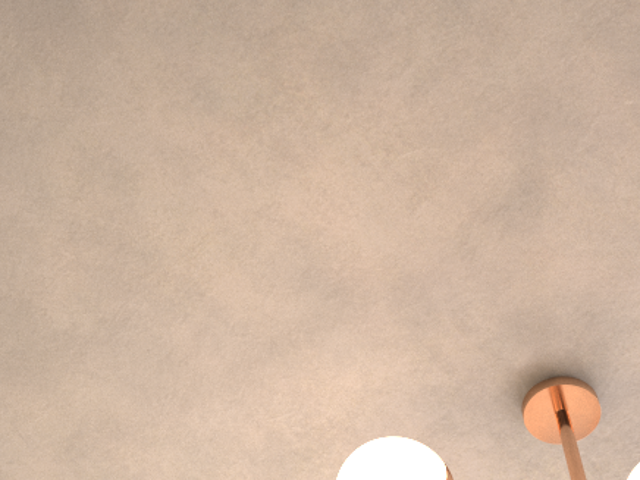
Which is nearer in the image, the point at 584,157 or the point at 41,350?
the point at 584,157

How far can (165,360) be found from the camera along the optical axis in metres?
3.02

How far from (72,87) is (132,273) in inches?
18.3

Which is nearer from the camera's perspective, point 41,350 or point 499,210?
point 499,210

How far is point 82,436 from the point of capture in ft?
10.3

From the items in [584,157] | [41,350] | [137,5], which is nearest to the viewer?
[137,5]

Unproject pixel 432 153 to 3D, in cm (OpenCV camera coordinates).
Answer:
(23, -18, 275)

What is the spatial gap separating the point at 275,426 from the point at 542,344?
0.65 metres

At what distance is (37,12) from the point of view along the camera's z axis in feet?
8.50

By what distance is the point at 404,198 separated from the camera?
281 centimetres

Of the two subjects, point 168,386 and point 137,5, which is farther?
point 168,386

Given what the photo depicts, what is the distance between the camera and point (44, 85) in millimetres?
2670

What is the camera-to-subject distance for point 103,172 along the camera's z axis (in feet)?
9.09

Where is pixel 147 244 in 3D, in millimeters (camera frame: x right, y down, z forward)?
(-383, 10, 2861)

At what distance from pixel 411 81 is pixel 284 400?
848mm

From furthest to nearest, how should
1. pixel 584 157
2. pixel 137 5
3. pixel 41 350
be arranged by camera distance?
pixel 41 350
pixel 584 157
pixel 137 5

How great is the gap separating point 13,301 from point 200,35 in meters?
0.79

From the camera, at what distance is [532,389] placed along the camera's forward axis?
3043 millimetres

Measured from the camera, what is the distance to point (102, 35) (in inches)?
103

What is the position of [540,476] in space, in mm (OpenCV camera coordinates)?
(524, 567, 3179)

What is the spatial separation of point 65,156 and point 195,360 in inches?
23.3

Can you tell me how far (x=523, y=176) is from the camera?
2.78 meters

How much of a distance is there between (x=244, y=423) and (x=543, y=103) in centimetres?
104
